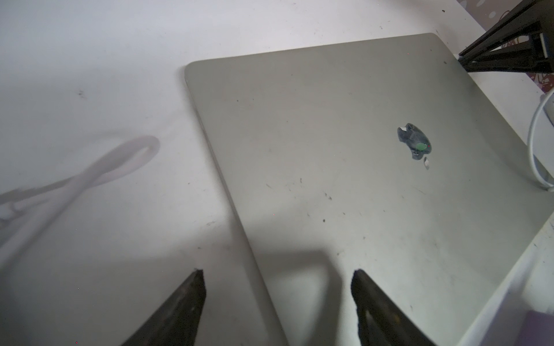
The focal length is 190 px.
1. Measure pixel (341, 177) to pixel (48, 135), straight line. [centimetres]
About 16.5 centimetres apart.
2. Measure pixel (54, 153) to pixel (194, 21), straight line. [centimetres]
About 12.8 centimetres apart.
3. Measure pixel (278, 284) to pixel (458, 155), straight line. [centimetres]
About 18.4 centimetres apart.
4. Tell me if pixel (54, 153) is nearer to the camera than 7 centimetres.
Nope.
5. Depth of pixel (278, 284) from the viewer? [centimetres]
I'd estimate 9.6 centimetres.
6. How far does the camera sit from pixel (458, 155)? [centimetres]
Estimated at 16.7 centimetres.
